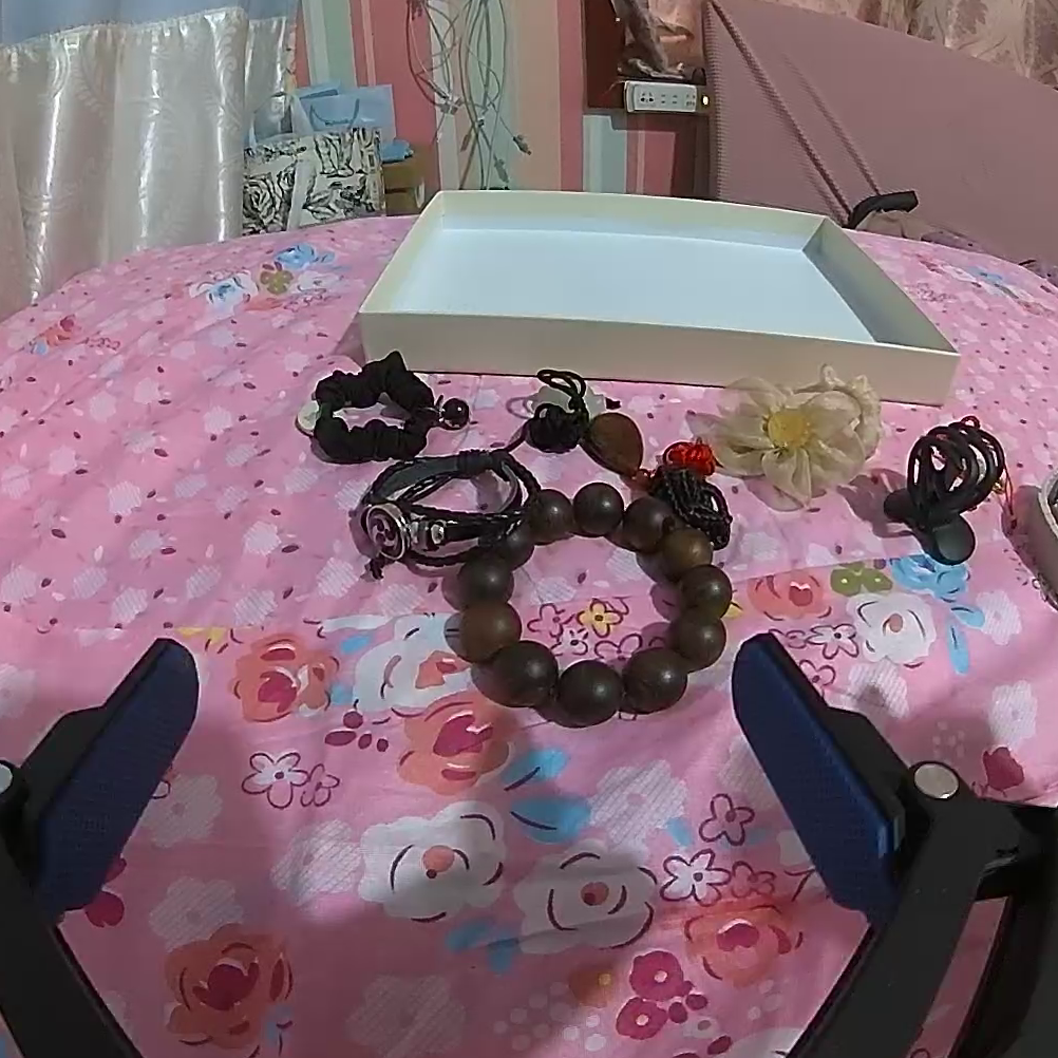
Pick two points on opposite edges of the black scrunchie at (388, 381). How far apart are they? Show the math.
Physical size ≈ 5.8 cm
Edge pixels: (313, 435), (433, 394)
Size in pixels = √((433 - 313)² + (435 - 394)²) = 127 px
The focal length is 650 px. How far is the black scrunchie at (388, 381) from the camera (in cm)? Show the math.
Distance from the camera = focal length × physical size / size in pixels = 650 × 5.8 / 127 = 29.7 cm
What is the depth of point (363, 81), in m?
1.098
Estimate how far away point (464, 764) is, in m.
0.165
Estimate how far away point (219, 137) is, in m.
0.640
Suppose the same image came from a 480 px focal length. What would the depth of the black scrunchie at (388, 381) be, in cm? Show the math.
Distance from the camera = focal length × physical size / size in pixels = 480 × 5.8 / 127 = 21.9 cm
